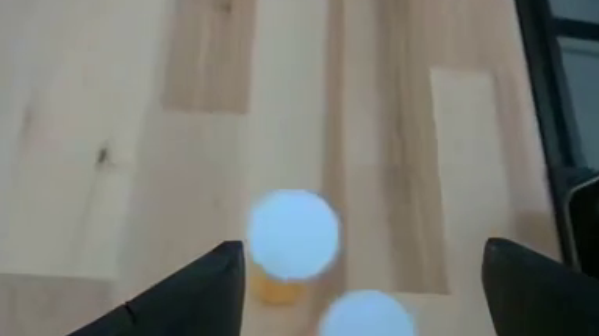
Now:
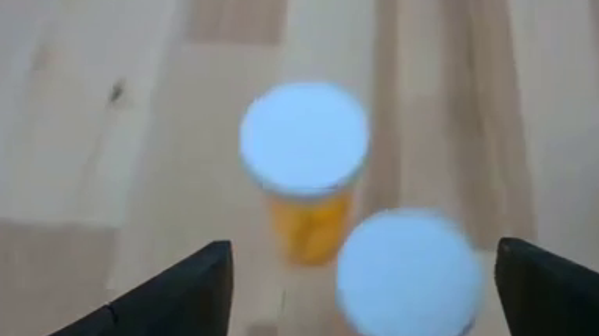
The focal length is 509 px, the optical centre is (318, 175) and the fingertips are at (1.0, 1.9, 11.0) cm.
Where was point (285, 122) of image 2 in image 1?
[280, 226]
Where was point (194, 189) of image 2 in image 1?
[178, 245]
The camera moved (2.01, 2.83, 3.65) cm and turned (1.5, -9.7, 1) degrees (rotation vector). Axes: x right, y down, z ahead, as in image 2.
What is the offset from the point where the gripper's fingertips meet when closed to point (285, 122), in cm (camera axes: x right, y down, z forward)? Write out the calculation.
In image 1: (280, 226)
Lens distortion: small
Without the rotation = (280, 226) rotated by (-1.5, 9.7, -1) degrees = (367, 240)
Shift in y = 240 - 122 = 118 px
Pixels from centre = 240 - 175 = 65 px
Depth = (focal length * move down - pixels from centre * move ahead) / shift = (509 * 2.83 - 65 * 3.65) / 118 = (1440.47 - 237.25) / 118 = 1203.22 / 118 = 10.2 cm
Right of the camera = (x - centre x) * depth / focal length = (285 - 318) * 10.2 / 509 = -0.7 cm
Down from the camera = (y - centre y) * depth / focal length = (122 - 175) * 10.2 / 509 = -1.1 cm
From the fingertips = (right, down, depth) - fingertips = (-0.7, -1.1, 10.2) - (1.0, 1.9, 11.0) = (-1.7, -3.0, -0.8) cm
Between the fingers? no
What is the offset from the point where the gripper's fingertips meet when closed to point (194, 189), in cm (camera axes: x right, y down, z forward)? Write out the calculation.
In image 1: (178, 245)
Lens distortion: small
Without the rotation = (178, 245) rotated by (-1.5, 9.7, -1) degrees = (268, 258)
Shift in x = 268 - 194 = 74 px
Pixels from centre = 268 - 318 = -50 px
Depth = (focal length * move right - pixels from centre * move ahead) / shift = (509 * 2.01 - (-50) * 3.65) / 74 = (1023.09 - (-182.5)) / 74 = 1205.59 / 74 = 16.3 cm
Right of the camera = (x - centre x) * depth / focal length = (194 - 318) * 16.3 / 509 = -4.0 cm
Down from the camera = (y - centre y) * depth / focal length = (189 - 175) * 16.3 / 509 = 0.4 cm
From the fingertips = (right, down, depth) - fingertips = (-4.0, 0.4, 16.3) - (1.0, 1.9, 11.0) = (-5.0, -1.5, 5.3) cm
Between the fingers? no
